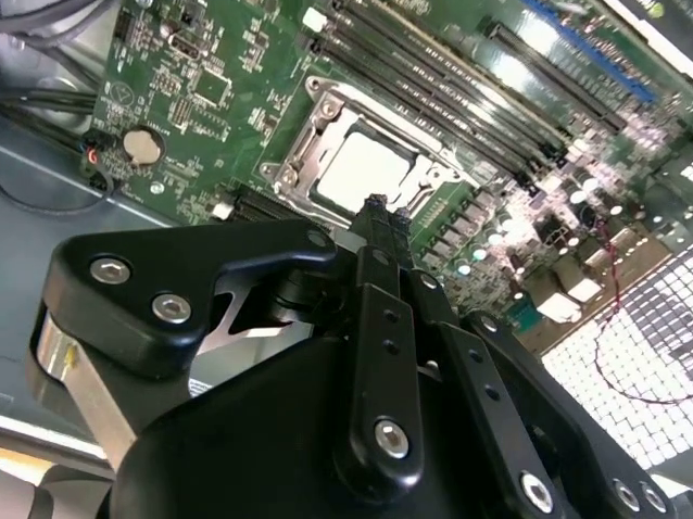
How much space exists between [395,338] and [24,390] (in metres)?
0.147

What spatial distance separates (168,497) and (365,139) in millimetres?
204

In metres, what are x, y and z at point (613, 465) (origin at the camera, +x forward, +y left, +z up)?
(0.082, -0.051, -0.039)

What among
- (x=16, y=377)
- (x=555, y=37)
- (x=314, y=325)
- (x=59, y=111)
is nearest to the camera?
(x=314, y=325)

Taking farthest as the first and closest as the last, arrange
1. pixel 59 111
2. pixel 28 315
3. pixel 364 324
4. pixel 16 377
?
1. pixel 59 111
2. pixel 28 315
3. pixel 16 377
4. pixel 364 324

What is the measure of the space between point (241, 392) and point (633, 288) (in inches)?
10.14

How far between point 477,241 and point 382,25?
140 mm

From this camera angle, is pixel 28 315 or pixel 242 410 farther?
pixel 28 315

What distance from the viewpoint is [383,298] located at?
0.098m

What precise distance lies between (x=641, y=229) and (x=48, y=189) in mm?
344

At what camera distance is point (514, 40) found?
0.199 metres

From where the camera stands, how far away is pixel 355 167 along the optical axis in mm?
239

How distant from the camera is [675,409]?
0.202 m

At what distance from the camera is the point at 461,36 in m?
0.205

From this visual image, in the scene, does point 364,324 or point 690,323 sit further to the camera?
point 690,323

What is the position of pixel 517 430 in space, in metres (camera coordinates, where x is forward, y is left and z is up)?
(0.075, -0.030, -0.030)

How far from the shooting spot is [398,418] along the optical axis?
2.62 inches

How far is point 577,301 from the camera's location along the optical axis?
268mm

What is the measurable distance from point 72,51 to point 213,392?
0.804 ft

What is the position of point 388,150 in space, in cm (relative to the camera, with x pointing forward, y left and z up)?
(23.3, -2.3, 5.9)

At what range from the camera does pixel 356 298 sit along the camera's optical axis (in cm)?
9.8

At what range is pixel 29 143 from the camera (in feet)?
0.822

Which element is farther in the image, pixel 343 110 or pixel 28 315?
pixel 343 110
